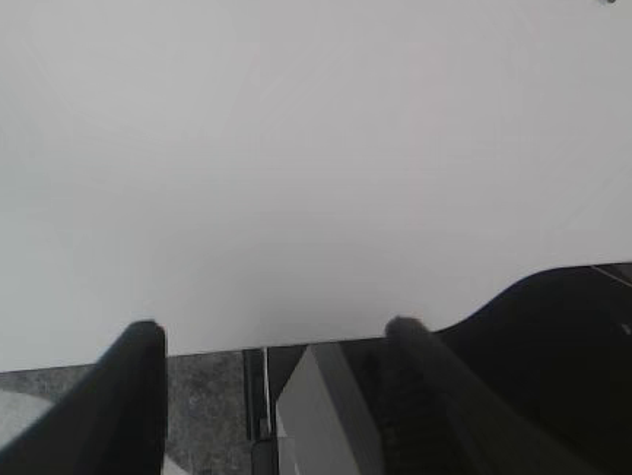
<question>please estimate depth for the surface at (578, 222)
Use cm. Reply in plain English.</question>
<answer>The distance between the camera and the surface at (578, 222) comes out to 32.9 centimetres.</answer>
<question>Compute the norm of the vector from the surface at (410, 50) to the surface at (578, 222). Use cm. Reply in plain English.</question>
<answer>As the crow flies, the surface at (410, 50) to the surface at (578, 222) is 10.6 centimetres.</answer>
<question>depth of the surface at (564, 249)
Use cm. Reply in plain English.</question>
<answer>In this image, the depth of the surface at (564, 249) is roughly 32.9 centimetres.</answer>
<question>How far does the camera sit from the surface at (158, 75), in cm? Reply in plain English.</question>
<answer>The scene depth at the surface at (158, 75) is 29.5 centimetres.</answer>
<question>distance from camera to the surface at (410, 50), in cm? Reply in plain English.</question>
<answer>The z-distance from the camera to the surface at (410, 50) is 30.8 centimetres.</answer>
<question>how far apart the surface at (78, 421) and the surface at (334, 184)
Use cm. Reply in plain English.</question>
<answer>A straight line from the surface at (78, 421) to the surface at (334, 184) would be 23.3 centimetres long.</answer>
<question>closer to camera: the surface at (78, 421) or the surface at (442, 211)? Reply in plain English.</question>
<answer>Measured from the camera, the closer of the surface at (78, 421) and the surface at (442, 211) is the surface at (78, 421).</answer>
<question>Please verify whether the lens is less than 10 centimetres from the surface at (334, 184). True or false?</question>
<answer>false</answer>
